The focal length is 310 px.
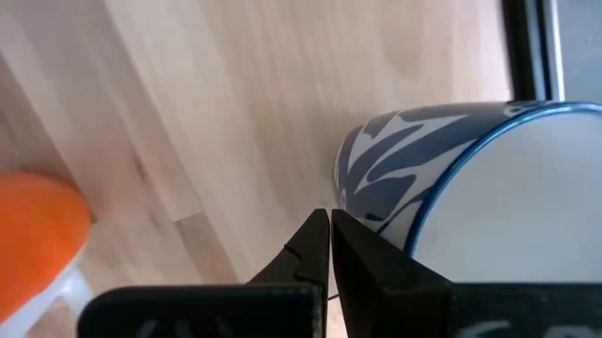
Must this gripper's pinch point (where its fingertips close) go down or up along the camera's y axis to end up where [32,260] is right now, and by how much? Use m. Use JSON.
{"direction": "down", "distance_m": 0.023}

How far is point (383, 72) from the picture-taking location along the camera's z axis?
169 mm

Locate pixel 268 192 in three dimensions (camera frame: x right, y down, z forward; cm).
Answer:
(-2.2, 1.3, 17.2)

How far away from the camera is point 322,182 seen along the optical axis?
176 mm

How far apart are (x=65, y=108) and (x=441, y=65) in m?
0.228

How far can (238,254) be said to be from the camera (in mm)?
177

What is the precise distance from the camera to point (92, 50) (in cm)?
18.2

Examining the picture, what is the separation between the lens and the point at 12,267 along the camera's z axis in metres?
0.127

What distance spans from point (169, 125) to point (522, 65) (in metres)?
0.242

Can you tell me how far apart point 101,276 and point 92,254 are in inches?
0.68

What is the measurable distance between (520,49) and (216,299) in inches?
10.40

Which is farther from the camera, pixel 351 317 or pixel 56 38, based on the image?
pixel 56 38

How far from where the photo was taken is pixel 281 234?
7.04 inches

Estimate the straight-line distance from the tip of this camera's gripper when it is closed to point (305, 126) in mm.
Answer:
73

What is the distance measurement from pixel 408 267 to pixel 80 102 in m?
0.212

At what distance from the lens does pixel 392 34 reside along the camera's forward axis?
0.165 m

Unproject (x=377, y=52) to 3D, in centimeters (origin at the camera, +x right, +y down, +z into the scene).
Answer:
(3.8, -6.4, 16.5)

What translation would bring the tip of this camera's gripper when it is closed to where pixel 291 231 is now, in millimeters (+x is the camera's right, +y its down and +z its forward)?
(-20, 18, 70)

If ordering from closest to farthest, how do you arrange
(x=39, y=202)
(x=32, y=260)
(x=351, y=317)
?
(x=351, y=317)
(x=32, y=260)
(x=39, y=202)

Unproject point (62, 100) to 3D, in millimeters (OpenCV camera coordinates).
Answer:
(-150, -42, 185)

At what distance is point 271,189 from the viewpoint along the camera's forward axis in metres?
0.172

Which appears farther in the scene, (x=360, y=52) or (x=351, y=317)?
(x=360, y=52)

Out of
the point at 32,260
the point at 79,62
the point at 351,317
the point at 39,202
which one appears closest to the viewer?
the point at 351,317

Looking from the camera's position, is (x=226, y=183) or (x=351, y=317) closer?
(x=351, y=317)

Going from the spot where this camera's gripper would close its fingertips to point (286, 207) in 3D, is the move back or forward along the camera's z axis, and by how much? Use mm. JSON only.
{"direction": "forward", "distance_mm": 67}

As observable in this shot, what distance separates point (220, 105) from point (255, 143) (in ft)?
0.087

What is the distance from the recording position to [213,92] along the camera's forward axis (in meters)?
0.156
